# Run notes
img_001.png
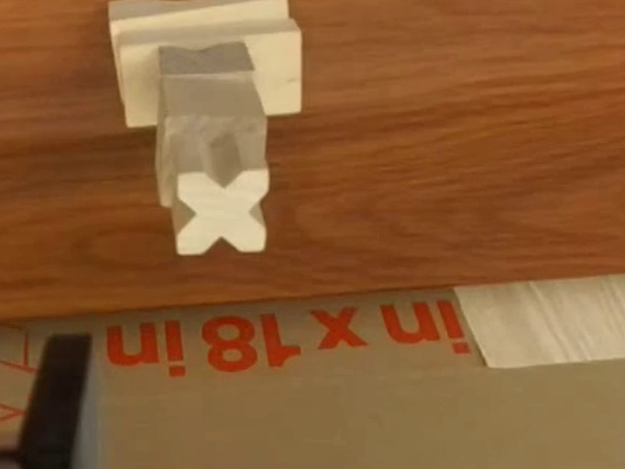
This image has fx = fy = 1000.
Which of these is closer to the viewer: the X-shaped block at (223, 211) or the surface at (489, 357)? X-shaped block at (223, 211)
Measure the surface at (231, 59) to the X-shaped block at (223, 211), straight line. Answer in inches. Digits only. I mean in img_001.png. 2.7
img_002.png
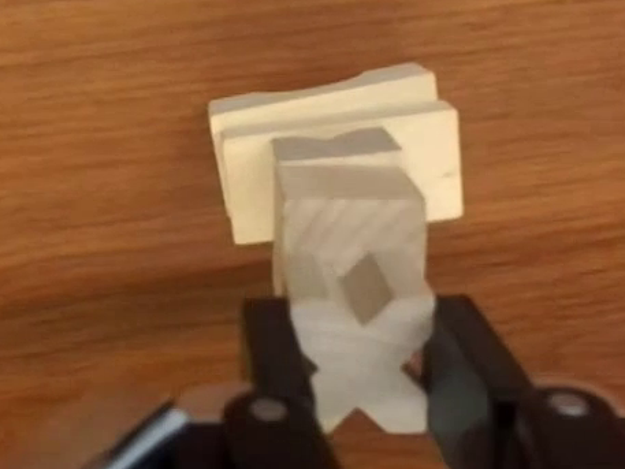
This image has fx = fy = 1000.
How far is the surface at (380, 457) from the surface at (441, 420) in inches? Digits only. 1.0
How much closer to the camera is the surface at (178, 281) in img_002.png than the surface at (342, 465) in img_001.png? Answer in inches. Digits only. 2.9
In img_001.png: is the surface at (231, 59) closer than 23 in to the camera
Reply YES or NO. YES.
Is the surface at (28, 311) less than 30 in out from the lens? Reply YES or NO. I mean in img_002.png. YES.
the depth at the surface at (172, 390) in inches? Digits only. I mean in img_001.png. 15.9
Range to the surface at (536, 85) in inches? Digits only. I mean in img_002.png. 12.0
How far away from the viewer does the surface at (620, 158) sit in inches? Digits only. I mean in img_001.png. 16.7
